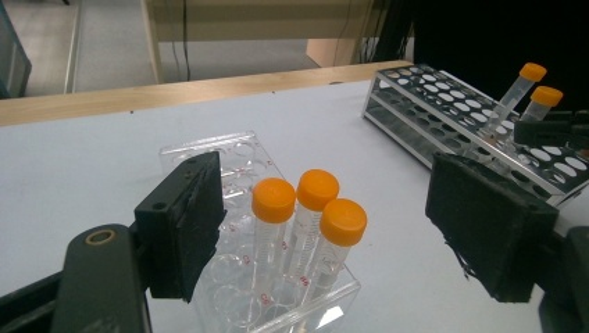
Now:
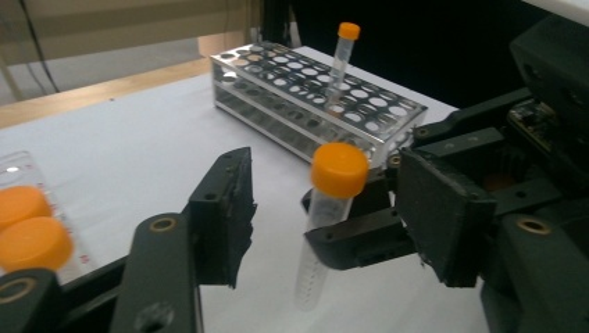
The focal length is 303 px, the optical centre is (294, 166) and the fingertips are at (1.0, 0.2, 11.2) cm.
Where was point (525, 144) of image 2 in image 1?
out of view
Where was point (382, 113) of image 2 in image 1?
[558, 162]
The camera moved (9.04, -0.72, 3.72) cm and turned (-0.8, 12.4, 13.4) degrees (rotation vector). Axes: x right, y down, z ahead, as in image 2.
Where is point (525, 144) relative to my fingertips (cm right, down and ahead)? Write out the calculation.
In image 1: out of view, so can't triangulate
Depth by eye: about 12.7 cm
Right of the camera = (x - centre x) * depth / focal length = (525 - 294) * 12.7 / 303 = 9.7 cm
Down from the camera = (y - centre y) * depth / focal length = (144 - 166) * 12.7 / 303 = -0.9 cm
Offset = (right, down, depth) - fingertips = (9.7, -0.9, 12.7) - (1.0, 0.2, 11.2) = (8.7, -1.1, 1.5) cm
Would the fingertips close on that exact spot? no
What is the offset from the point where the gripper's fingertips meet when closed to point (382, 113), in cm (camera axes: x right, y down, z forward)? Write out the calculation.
In image 1: (558, 162)
Lens distortion: small
With the camera's turn undone = (558, 162) rotated by (0.8, -12.4, -13.4) degrees = (453, 113)
Disparity in x = 453 - 382 = 71 px
Pixels from centre = 453 - 294 = 159 px
Depth = (focal length * move right - pixels from centre * move ahead) / disparity = (303 * 9.04 - 159 * 3.72) / 71 = (2739.12 - 591.48) / 71 = 2147.64 / 71 = 30.2 cm
Right of the camera = (x - centre x) * depth / focal length = (382 - 294) * 30.2 / 303 = 8.8 cm
Down from the camera = (y - centre y) * depth / focal length = (113 - 166) * 30.2 / 303 = -5.3 cm
Offset = (right, down, depth) - fingertips = (8.8, -5.3, 30.2) - (1.0, 0.2, 11.2) = (7.8, -5.5, 19.0) cm
Would the fingertips close on that exact spot? no
